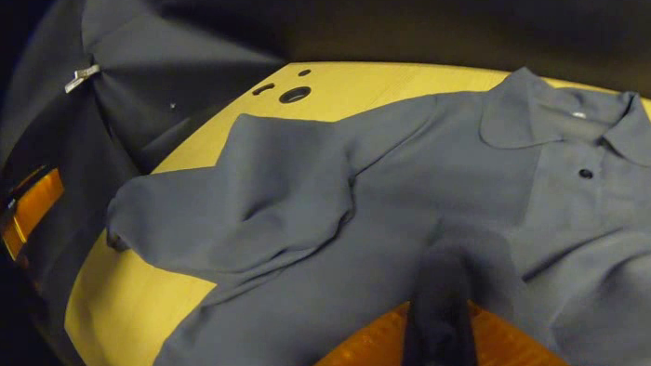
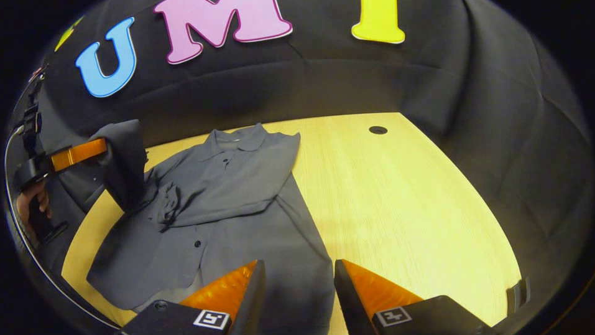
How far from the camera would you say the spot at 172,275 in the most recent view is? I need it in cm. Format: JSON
{"result_cm": 22.7}
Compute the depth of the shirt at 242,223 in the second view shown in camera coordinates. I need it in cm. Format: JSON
{"result_cm": 31.1}
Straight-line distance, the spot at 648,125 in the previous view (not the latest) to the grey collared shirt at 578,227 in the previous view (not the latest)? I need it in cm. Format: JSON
{"result_cm": 21.0}
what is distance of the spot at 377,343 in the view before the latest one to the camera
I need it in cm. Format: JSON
{"result_cm": 10.2}
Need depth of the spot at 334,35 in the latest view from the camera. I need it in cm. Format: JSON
{"result_cm": 40.9}
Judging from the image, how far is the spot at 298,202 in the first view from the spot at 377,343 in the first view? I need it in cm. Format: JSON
{"result_cm": 16.6}
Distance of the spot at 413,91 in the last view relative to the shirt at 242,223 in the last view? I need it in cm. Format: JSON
{"result_cm": 66.0}
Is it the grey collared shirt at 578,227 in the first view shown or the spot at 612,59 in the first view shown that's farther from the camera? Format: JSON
{"result": "spot at 612,59 in the first view shown"}
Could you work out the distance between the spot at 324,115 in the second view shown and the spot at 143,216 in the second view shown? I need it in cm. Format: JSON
{"result_cm": 62.3}
